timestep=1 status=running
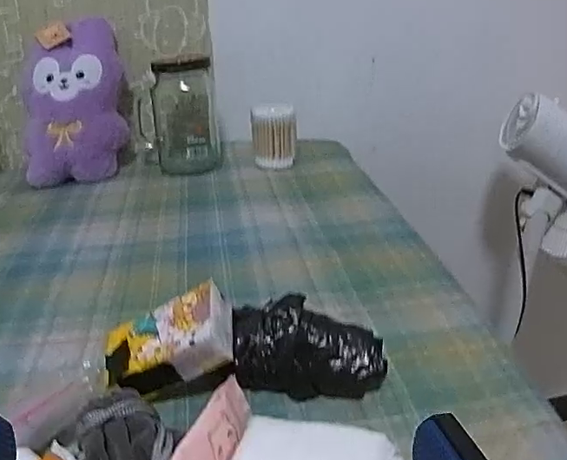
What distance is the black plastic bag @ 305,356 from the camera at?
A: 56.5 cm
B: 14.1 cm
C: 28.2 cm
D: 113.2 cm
C
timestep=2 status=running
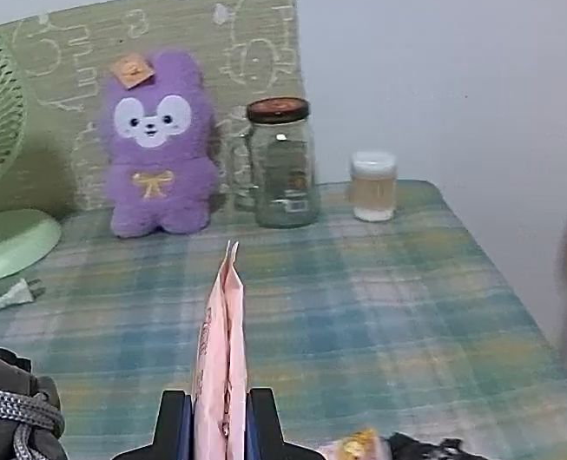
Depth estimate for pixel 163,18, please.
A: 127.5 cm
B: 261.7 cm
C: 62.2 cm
C
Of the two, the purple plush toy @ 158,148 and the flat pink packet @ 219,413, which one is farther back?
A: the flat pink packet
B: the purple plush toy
B
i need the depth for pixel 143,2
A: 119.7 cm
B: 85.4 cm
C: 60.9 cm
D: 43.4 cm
C
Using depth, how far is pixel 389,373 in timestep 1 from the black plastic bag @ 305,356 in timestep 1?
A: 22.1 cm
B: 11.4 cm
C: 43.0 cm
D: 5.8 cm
D
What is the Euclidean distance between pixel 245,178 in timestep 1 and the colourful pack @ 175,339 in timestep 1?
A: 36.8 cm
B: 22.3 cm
A
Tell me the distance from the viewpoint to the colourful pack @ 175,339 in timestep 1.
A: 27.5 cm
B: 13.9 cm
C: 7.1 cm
A
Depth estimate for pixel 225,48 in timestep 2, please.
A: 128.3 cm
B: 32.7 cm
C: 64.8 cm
C
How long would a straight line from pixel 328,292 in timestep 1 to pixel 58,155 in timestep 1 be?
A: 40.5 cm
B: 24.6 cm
A
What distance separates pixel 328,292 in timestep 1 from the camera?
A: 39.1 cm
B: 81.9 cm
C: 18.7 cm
A
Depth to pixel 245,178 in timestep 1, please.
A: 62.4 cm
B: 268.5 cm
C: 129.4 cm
A
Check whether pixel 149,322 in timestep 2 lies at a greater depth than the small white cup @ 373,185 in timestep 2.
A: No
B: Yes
A
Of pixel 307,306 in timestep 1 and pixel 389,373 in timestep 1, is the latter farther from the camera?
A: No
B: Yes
A
